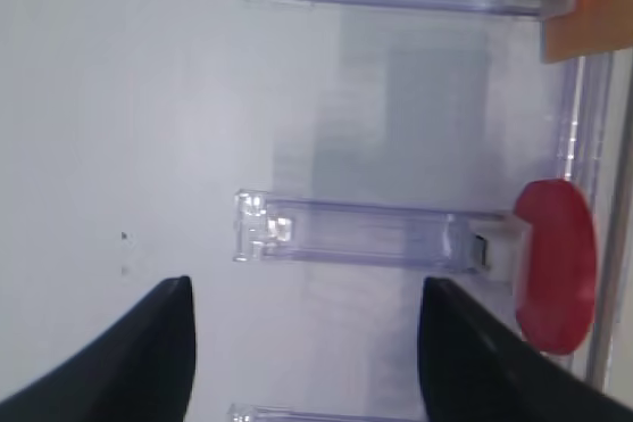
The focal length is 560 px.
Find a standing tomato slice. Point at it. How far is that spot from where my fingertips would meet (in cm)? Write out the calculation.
Where the fingertips would meet: pixel (309, 298), depth ~ 12.1 cm
Standing tomato slice: pixel (554, 265), depth ~ 24.2 cm
Ahead = object depth - fingertip depth = 24.2 - 12.1 = 12.1 cm
Right of the fingertips ~ 10.7 cm
Down from the fingertips ~ 1.3 cm
Total distance = sqrt(ahead**2 + right**2 + down**2) = sqrt(12.1**2 + 10.7**2 + 1.3**2) = 16.2 cm
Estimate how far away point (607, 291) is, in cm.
30.4
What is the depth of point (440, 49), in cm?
29.3
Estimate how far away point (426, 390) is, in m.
0.113
